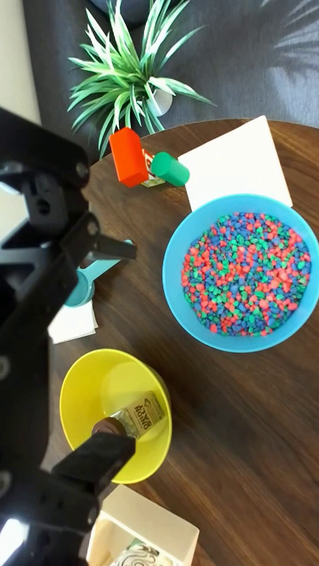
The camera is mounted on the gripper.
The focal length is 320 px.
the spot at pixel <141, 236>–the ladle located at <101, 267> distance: 7.7 cm
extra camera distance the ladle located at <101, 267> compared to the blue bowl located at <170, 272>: 8.6 cm
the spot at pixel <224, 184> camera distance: 42.8 cm
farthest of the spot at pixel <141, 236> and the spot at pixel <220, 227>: the spot at pixel <141, 236>
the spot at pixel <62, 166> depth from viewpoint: 9.8 cm
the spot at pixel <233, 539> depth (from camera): 42.8 cm
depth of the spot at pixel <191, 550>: 42.5 cm
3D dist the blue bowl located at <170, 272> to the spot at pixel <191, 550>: 36.3 cm
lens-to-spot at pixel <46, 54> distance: 117.5 cm
